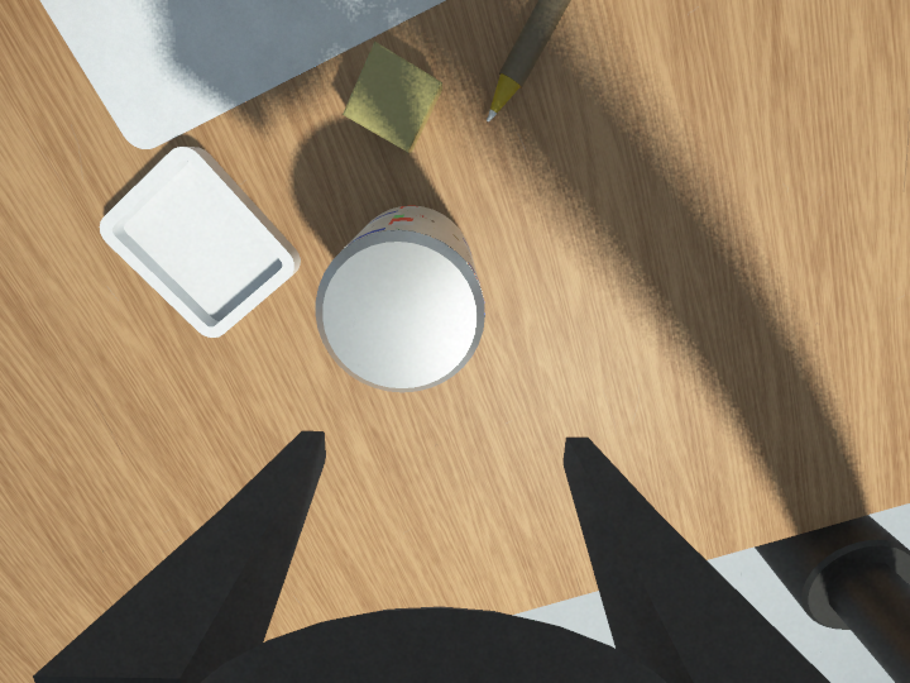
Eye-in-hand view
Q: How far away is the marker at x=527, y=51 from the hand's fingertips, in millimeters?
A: The fingertips are 226 mm from the marker at x=527, y=51.
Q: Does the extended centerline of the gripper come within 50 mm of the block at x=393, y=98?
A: no
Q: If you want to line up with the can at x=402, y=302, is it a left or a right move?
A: Hmm, left.
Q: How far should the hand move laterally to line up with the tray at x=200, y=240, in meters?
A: 0.151 m to the left, approximately.
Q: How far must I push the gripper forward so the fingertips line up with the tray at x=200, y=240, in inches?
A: It's 7.5 in.
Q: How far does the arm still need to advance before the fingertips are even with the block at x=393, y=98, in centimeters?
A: Still 15.9 cm.
